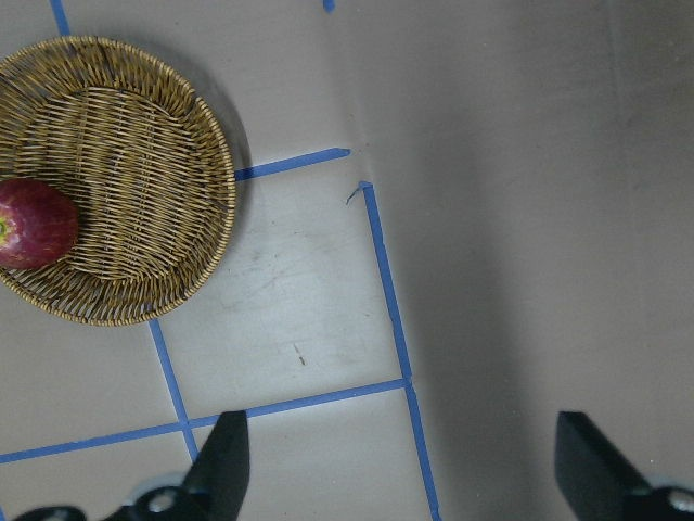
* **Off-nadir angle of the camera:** 13°
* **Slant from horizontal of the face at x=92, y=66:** 45°
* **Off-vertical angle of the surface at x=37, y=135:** 84°
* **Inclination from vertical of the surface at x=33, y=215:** 40°
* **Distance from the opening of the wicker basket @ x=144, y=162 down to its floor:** 33mm
